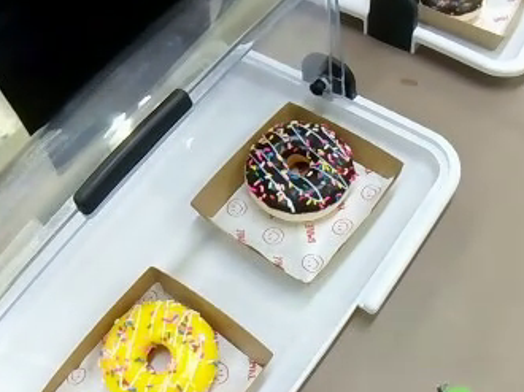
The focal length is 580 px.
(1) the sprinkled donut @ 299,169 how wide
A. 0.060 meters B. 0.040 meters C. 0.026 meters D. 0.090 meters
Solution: D
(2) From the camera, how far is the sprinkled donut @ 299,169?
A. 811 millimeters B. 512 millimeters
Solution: B
